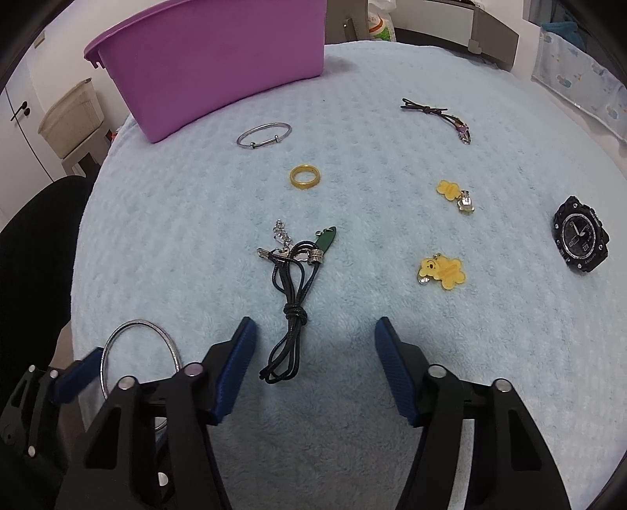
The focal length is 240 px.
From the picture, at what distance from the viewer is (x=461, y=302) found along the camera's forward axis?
0.113 meters

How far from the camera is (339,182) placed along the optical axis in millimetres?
161

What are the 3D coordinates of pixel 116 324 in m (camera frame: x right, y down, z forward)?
(-0.136, 0.039, 0.120)

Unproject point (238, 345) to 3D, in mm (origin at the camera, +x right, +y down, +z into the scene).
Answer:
(-31, 32, 91)

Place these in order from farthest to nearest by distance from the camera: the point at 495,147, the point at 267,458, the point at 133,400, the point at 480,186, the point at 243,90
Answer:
the point at 243,90 → the point at 495,147 → the point at 480,186 → the point at 267,458 → the point at 133,400

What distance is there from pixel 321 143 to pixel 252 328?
0.528ft

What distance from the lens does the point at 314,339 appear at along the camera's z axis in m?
0.111

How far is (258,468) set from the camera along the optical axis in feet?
0.265

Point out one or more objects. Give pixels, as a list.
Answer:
- black cord necklace (294, 290)
- purple tub (220, 59)
- beige basket (73, 116)
- thinner silver bangle (265, 134)
- dark chair (35, 251)

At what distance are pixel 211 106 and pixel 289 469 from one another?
1.221 ft

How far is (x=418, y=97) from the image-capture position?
0.803 feet

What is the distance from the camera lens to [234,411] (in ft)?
0.313

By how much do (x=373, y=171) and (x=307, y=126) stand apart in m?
0.091

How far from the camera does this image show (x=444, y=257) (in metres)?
0.125

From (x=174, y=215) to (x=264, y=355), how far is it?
0.127m

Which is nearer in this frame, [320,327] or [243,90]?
[320,327]

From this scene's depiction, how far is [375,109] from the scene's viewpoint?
22.1 centimetres

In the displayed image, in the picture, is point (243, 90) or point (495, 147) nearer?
point (495, 147)
